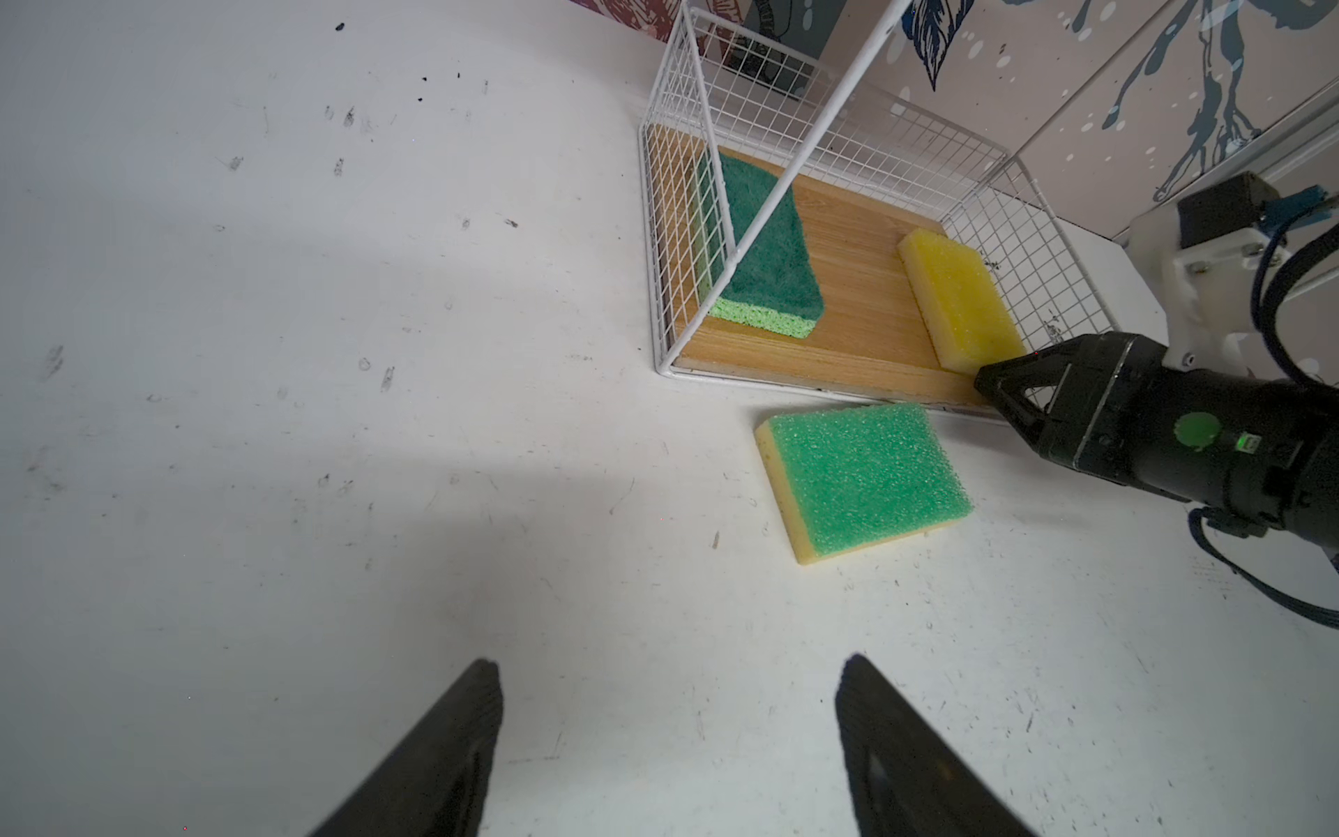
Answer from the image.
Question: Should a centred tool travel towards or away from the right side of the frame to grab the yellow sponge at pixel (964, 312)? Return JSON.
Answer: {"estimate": "towards"}

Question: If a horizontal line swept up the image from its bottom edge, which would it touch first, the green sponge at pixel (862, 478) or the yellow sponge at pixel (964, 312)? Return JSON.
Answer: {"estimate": "the green sponge"}

